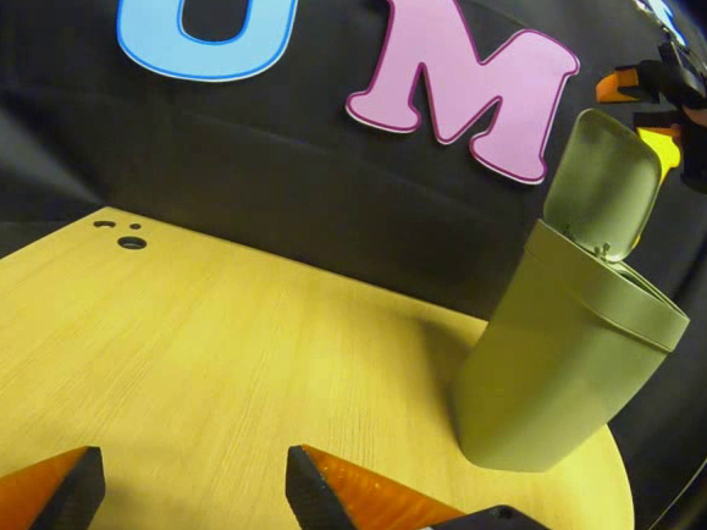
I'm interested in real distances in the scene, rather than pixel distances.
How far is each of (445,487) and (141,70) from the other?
796 mm

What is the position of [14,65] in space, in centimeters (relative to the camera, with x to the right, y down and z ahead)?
(-56.8, -45.9, 43.3)

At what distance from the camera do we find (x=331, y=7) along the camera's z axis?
48.5 cm

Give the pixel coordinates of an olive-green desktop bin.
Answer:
(558,369)

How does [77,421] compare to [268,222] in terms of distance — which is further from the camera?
[268,222]

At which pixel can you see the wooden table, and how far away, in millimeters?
[167,393], 353 millimeters

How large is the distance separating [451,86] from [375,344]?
471 millimetres

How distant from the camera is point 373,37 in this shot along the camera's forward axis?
1.687ft

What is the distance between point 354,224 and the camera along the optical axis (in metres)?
0.691

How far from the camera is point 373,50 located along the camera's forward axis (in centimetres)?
52.5

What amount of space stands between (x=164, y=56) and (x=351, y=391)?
623 mm

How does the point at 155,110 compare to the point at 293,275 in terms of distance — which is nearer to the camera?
the point at 155,110

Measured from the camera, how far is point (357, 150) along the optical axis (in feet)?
2.011

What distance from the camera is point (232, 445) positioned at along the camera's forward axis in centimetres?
32.9

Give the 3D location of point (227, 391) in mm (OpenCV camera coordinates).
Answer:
(-131, 160, 396)

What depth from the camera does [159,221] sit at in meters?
0.756

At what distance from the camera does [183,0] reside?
441 millimetres

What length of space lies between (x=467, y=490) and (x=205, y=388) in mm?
345

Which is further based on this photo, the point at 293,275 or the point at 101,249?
the point at 293,275
